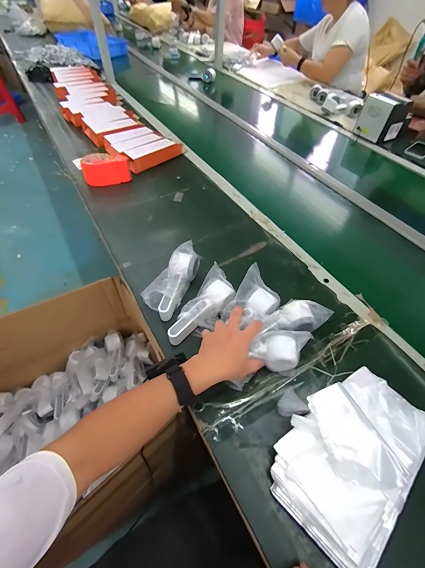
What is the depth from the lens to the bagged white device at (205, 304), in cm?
55.5
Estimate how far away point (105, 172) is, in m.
0.85
